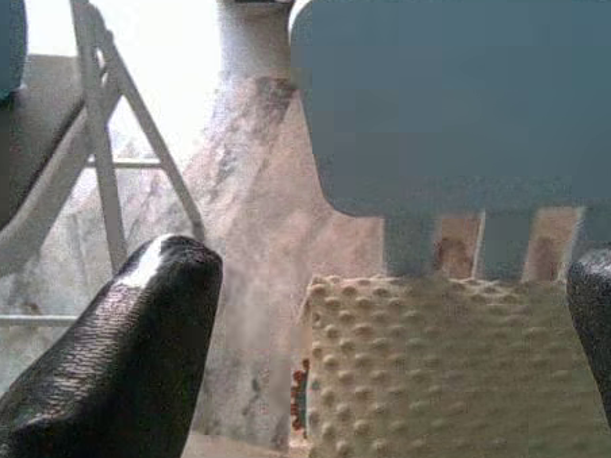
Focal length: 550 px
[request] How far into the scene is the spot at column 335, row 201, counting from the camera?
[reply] It's roughly 44.9cm from the lens.
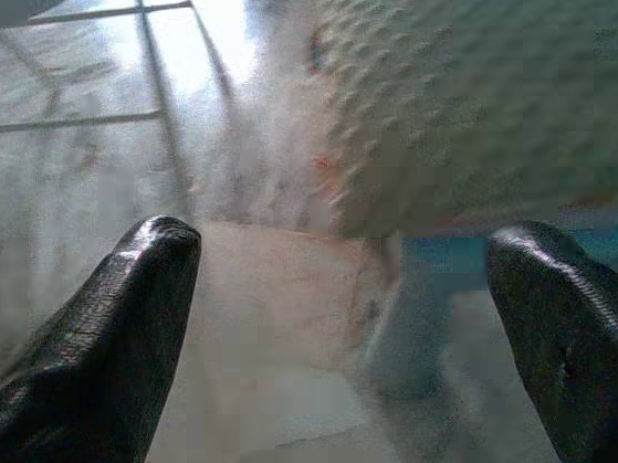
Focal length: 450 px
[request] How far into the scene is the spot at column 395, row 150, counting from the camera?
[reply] It's roughly 24.9cm from the lens.
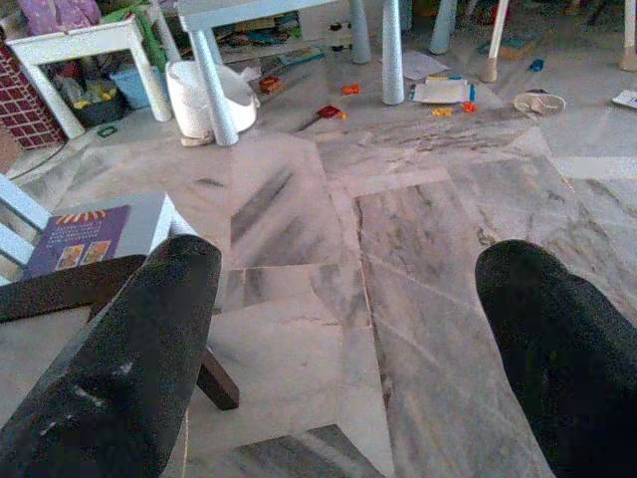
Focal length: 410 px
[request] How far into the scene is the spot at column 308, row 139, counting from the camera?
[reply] It's roughly 145.6cm from the lens.
